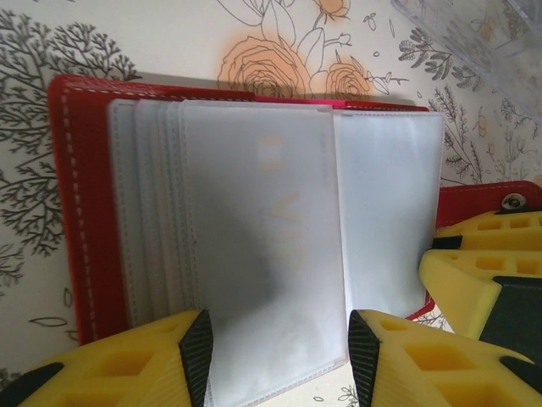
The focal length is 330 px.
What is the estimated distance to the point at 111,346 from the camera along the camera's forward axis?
0.070m

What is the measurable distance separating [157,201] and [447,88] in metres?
0.175

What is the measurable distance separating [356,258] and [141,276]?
0.260ft

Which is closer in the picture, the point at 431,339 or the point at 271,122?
the point at 431,339

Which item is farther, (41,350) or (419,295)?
(419,295)

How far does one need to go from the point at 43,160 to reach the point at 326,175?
84mm

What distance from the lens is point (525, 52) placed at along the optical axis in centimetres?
23.9

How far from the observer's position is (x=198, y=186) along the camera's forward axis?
0.298 feet

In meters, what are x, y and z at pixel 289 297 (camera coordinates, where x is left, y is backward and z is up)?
(-0.005, -0.109, -0.031)

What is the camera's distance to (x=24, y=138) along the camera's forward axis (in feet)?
0.264

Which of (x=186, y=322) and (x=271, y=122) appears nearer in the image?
(x=186, y=322)

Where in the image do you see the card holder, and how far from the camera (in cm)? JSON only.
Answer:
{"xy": [85, 212], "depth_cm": 8.1}

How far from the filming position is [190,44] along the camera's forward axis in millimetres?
103

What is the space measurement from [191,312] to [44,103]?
0.215ft

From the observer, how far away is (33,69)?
81mm

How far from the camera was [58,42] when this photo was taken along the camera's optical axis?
84 mm

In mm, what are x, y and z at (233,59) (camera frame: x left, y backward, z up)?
(14, -112, 49)

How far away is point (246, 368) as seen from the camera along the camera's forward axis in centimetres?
10.2
